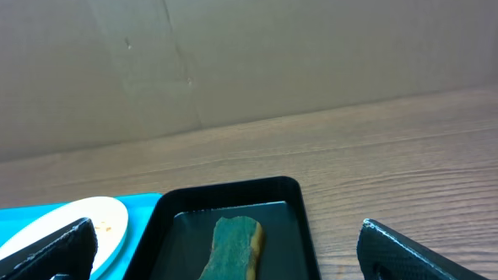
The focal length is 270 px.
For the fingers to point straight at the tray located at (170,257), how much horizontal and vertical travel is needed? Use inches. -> Left: 2.6 inches; down: 7.8 inches.
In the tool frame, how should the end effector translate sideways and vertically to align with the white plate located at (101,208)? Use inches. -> Left: 7.3 inches; down: 7.9 inches.
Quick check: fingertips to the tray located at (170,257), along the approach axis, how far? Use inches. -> 6.3 inches.
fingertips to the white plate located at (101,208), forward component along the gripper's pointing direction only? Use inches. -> 9.8 inches.
